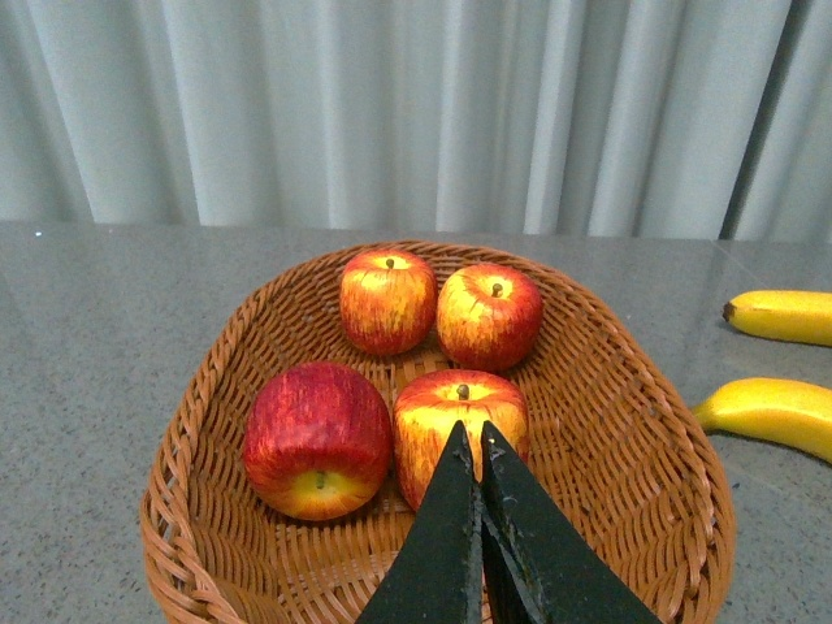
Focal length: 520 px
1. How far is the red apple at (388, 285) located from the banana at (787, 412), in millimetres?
257 millimetres
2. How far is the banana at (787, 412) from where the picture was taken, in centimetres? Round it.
31 centimetres
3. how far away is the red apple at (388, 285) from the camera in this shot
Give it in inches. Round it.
14 inches
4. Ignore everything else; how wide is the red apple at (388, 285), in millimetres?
66 millimetres
